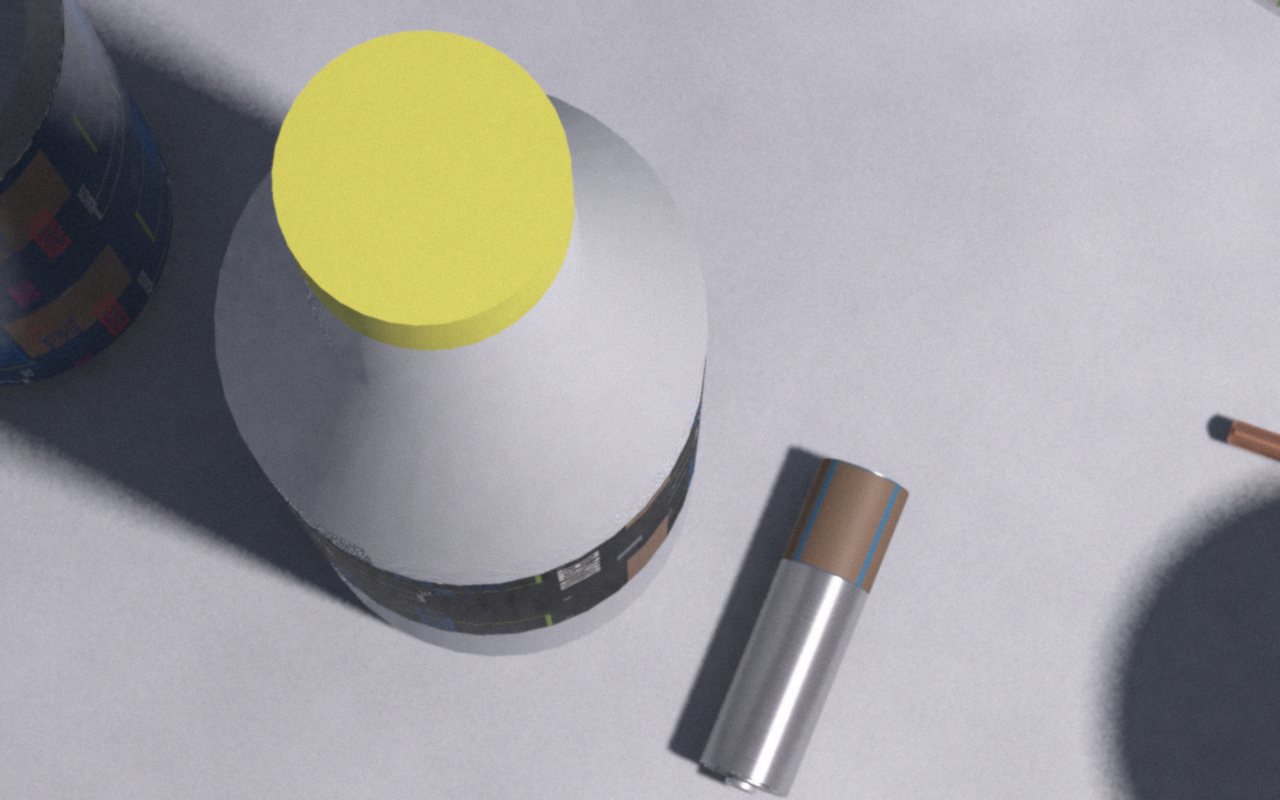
i need the depth for the bottle near (467, 346)
(1) 448 mm
(2) 315 mm
(3) 221 mm
=> (1)
nearer the camera? pixel (290, 333) or pixel (117, 631)
(1) pixel (117, 631)
(2) pixel (290, 333)
=> (2)
Is distance camera to pixel (609, 551) smaller than 700 mm?
(1) No
(2) Yes
=> (2)
What's the distance from my viewpoint to the battery near (804, 628)?
(1) 167 mm
(2) 327 mm
(3) 1253 mm
(4) 640 mm
=> (4)
Distance, the bottle near (467, 346) to the battery near (804, 628)?
(1) 119 mm
(2) 200 mm
=> (2)
